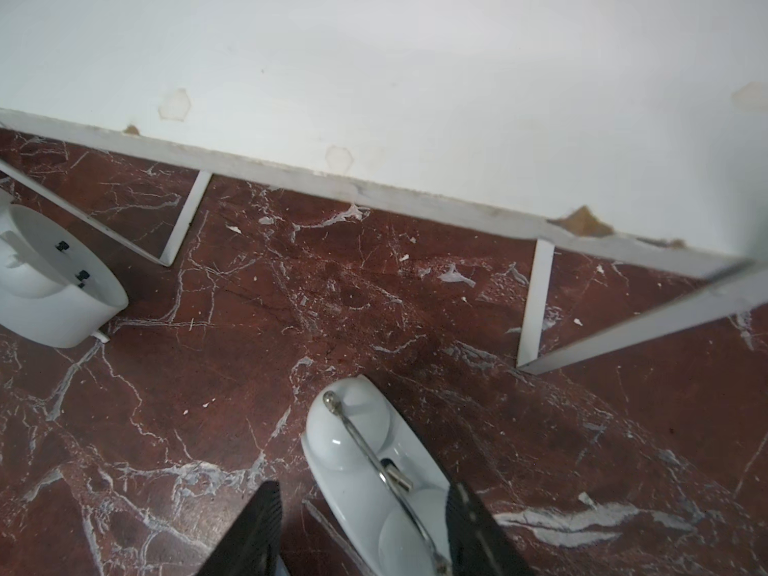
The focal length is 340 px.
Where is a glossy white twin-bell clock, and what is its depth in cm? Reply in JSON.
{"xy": [381, 529], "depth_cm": 13.1}
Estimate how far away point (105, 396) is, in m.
0.259
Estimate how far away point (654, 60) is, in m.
0.091
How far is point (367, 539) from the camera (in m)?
0.132
